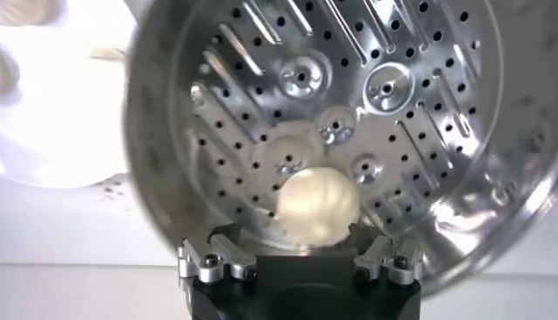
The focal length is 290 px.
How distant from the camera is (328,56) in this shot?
0.228m

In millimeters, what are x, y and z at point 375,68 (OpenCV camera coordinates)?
(77, -73, 232)

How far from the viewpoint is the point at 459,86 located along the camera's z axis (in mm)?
237

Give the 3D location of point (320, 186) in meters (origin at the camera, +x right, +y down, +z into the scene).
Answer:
(0.034, 0.022, 0.243)

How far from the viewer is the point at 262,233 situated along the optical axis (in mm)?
299

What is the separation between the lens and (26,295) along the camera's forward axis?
18.21 inches

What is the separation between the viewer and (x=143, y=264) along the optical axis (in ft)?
1.656

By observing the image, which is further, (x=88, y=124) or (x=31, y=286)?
(x=31, y=286)

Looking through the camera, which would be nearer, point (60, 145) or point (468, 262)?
point (468, 262)

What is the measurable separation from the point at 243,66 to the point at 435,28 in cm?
15.0

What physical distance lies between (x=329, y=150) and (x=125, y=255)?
1.388ft

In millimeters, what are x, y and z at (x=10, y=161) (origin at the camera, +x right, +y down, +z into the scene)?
(-370, 2, 404)

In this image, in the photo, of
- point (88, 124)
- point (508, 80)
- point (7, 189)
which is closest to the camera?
point (508, 80)

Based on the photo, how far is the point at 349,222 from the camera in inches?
9.67

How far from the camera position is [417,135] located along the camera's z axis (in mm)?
254

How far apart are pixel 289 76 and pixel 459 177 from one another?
0.184 meters

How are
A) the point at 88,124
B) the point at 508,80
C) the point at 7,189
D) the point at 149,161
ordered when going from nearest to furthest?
the point at 149,161 → the point at 508,80 → the point at 88,124 → the point at 7,189

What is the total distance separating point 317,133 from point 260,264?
0.433 feet

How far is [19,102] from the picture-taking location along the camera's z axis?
1.231 feet

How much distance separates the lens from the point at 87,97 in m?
0.374

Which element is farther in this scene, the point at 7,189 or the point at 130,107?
the point at 7,189

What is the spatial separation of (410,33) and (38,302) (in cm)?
62.1

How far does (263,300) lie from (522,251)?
578 mm
